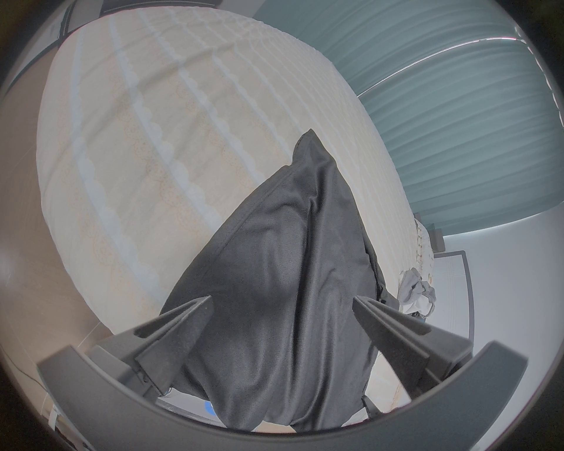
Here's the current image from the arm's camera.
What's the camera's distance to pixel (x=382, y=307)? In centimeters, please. Around 6.6 centimeters
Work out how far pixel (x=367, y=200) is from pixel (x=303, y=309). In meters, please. Around 0.341 meters
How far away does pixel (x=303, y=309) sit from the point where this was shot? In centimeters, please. Around 16.8 centimeters
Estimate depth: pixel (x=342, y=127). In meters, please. Around 0.392 meters
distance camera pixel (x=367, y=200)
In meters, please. Around 0.378 meters
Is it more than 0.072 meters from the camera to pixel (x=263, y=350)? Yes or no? Yes
